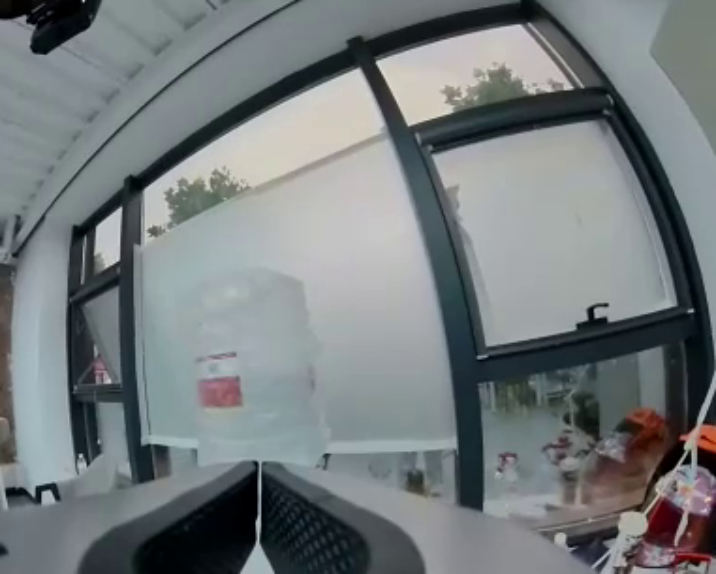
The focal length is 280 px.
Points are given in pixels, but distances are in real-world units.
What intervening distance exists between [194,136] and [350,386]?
5.505 ft

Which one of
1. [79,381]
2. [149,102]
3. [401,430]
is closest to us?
[401,430]

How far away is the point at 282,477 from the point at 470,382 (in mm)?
884

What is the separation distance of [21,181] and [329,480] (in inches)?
120.35

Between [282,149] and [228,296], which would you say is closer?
[228,296]

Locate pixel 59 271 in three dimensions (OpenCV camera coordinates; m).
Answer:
(-2.394, -0.217, 1.496)

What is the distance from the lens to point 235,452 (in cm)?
41.8

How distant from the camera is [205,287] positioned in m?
0.464

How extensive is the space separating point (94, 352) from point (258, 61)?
225.5 cm

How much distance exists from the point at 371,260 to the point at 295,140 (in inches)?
29.11

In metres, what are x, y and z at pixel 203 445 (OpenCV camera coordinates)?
(-0.287, 0.312, 0.442)

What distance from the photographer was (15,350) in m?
1.334

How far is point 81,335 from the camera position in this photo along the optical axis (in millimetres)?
1521

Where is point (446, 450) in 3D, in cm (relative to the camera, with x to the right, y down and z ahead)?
(34.7, 56.7, 95.2)

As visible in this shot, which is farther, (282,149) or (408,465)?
(282,149)

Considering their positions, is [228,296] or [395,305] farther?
[395,305]

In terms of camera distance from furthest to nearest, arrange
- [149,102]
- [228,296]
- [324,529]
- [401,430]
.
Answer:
1. [149,102]
2. [401,430]
3. [228,296]
4. [324,529]

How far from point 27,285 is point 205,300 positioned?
9.029 ft

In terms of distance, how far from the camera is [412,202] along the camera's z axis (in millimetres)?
1087

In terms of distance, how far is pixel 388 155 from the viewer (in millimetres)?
1153

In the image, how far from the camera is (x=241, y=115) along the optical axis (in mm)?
1402

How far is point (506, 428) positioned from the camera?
0.897 meters

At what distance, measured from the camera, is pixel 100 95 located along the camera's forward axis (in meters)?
1.120
